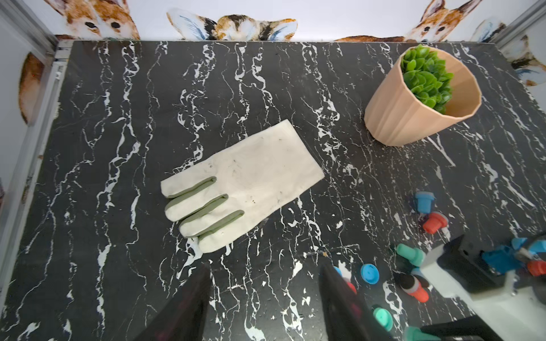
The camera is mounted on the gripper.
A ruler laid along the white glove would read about 24.8 cm.
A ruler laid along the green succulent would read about 9.9 cm.
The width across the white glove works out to 13.4 cm.
